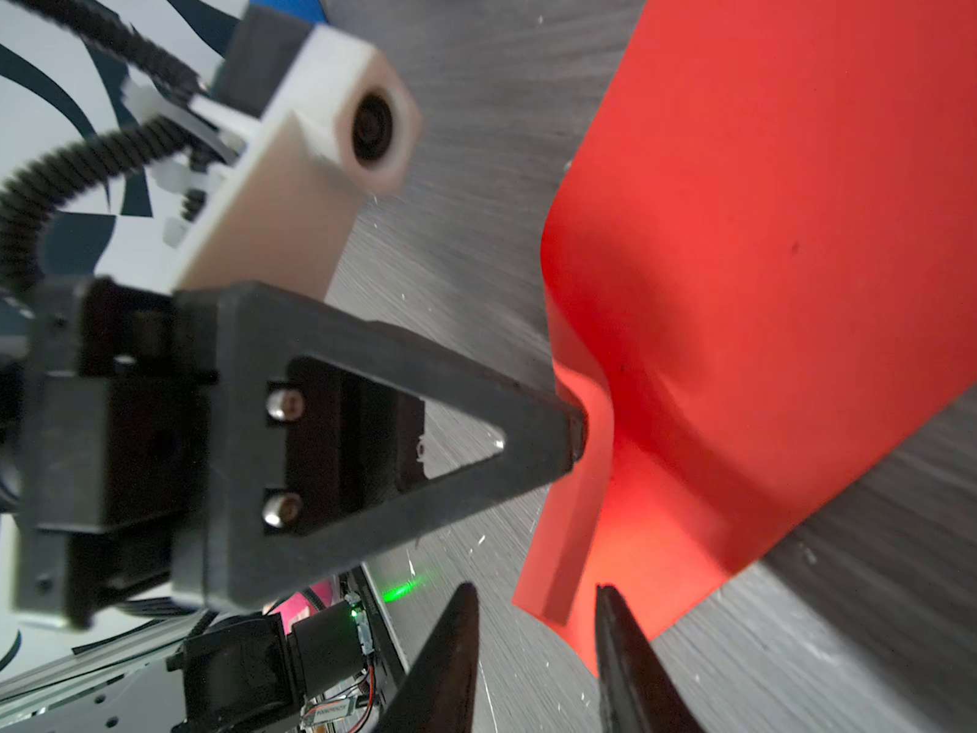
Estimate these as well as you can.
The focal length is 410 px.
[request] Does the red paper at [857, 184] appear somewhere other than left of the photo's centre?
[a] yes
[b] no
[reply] [a] yes
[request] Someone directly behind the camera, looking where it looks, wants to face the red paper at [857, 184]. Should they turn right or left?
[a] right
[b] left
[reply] [a] right
